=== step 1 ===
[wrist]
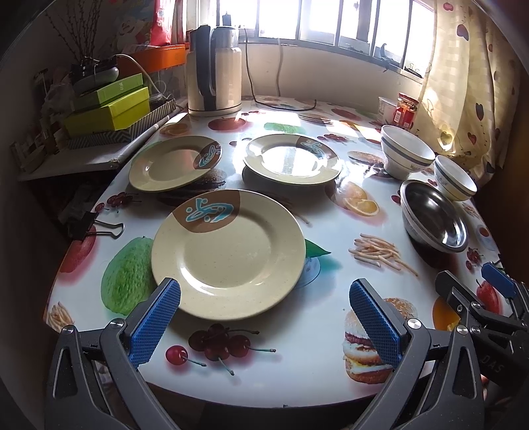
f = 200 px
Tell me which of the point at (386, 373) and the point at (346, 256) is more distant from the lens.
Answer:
The point at (346, 256) sits farther back.
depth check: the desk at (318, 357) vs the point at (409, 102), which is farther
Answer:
It's the point at (409, 102).
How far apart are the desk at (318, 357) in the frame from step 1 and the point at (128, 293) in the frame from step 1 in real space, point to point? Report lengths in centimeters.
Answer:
They're about 17.8 cm apart.
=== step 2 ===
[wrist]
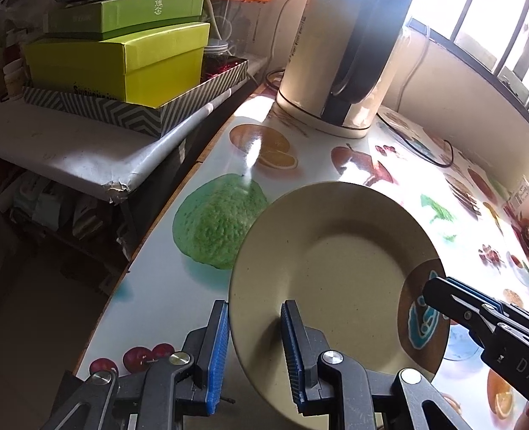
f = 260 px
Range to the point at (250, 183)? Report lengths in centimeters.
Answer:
Looks like 22.3 cm.
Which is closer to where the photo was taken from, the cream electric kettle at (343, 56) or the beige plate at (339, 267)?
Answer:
Looks like the beige plate.
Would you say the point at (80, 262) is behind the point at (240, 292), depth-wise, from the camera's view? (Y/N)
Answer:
Y
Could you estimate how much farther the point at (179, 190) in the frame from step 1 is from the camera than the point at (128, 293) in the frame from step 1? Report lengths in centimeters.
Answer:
Around 9.5 cm, I think.
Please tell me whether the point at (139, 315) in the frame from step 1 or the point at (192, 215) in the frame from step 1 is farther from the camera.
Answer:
Looks like the point at (192, 215) in the frame from step 1.
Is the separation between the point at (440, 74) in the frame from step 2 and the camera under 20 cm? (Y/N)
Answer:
N
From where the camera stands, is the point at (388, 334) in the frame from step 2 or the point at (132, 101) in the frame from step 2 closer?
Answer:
It looks like the point at (388, 334) in the frame from step 2 is nearer.
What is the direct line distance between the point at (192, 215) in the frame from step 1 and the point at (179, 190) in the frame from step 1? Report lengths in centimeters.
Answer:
Just about 6.1 cm.
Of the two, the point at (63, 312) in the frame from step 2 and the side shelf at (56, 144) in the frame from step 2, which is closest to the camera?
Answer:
The side shelf at (56, 144) in the frame from step 2 is the nearer one.
